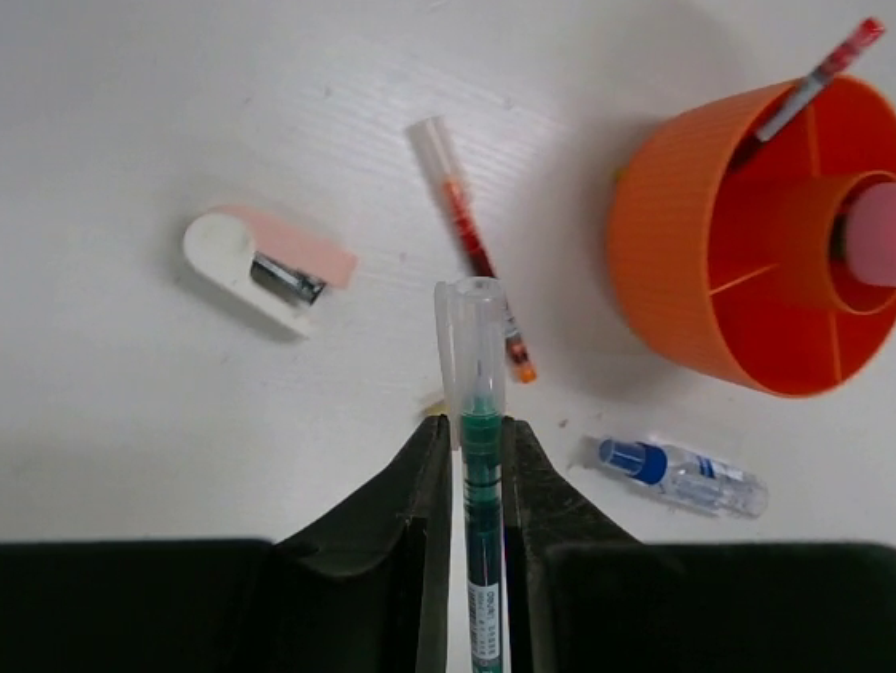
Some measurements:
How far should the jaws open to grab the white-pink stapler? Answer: The white-pink stapler measures 36 mm across.
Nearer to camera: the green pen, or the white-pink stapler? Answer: Between the green pen and the white-pink stapler, the one more in the foreground is the green pen.
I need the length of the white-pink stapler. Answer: In the real world, the longest dimension of the white-pink stapler is about 54 mm.
